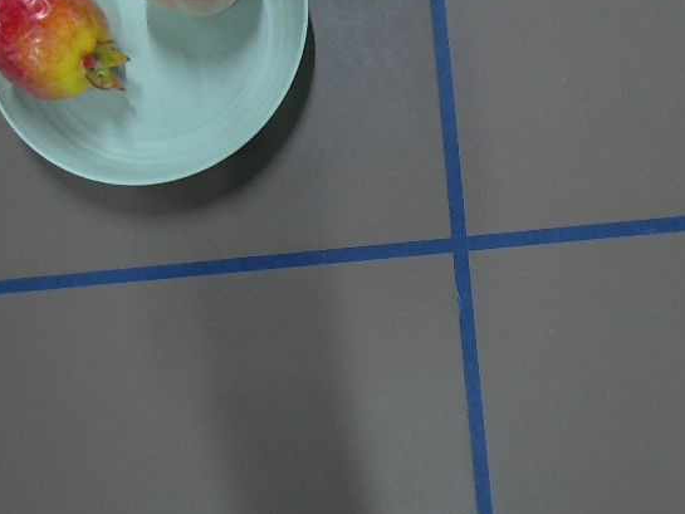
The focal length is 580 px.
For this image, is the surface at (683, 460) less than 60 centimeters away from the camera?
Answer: yes
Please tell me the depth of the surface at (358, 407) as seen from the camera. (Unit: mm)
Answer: approx. 399 millimeters
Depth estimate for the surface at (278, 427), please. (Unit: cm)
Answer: approx. 40.2 centimeters
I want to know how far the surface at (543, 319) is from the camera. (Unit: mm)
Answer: approx. 394 millimeters
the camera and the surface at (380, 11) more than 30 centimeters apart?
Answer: yes
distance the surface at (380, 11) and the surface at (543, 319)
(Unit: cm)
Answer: approx. 24.1 centimeters
